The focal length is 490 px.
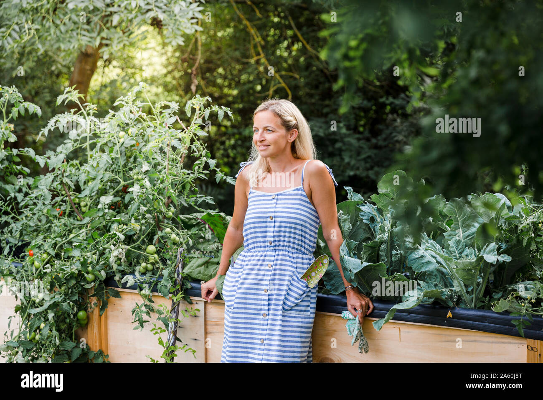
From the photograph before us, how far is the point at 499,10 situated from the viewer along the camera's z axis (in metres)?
0.69

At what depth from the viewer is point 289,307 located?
5.91ft

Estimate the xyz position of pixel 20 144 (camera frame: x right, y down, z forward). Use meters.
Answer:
(-3.21, -0.70, 6.24)

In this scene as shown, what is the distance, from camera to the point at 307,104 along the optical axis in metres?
7.14

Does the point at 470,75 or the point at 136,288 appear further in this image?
the point at 136,288

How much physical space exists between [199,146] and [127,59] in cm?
553

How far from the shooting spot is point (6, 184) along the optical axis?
2855 mm

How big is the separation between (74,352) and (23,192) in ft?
3.24

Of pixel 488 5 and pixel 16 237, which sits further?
pixel 16 237

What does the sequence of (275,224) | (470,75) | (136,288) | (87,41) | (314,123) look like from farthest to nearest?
(314,123) > (87,41) > (136,288) > (275,224) > (470,75)

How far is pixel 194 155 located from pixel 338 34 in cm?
171

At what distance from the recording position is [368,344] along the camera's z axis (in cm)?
182

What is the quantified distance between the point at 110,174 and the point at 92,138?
10.2ft

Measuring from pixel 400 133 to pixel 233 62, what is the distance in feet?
9.23

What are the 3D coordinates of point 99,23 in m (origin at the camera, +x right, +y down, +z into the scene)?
(-1.57, -1.61, 4.47)

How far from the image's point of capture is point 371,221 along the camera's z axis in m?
2.02

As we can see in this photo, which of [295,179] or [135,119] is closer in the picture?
[295,179]

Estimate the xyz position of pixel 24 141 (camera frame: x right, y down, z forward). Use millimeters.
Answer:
(-3313, -783, 6570)

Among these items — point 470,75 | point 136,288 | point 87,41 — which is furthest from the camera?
point 87,41

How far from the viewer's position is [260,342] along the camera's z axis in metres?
1.82

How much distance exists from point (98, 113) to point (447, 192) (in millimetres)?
6923

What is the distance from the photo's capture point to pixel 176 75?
309 inches

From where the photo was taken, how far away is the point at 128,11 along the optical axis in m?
4.17
